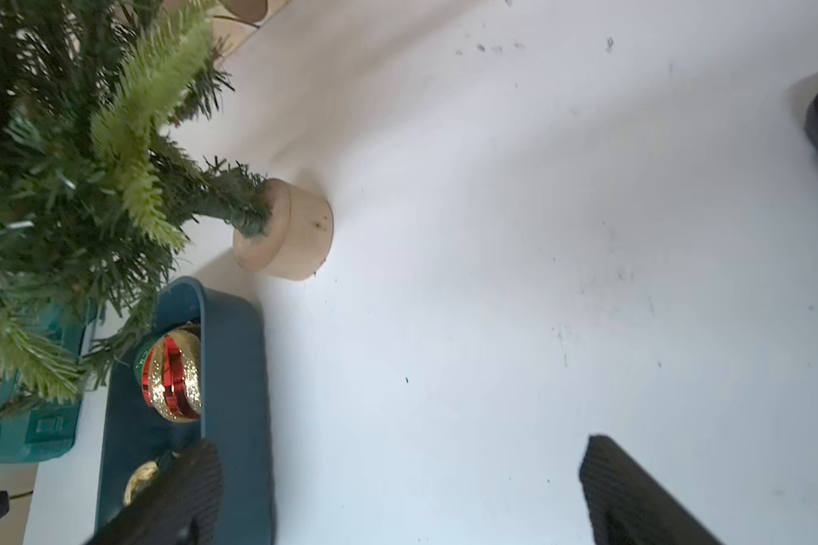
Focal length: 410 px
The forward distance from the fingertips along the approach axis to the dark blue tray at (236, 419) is 6.5 in.
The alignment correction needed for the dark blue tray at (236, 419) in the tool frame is 5.0 in to the left and 7.2 in down.
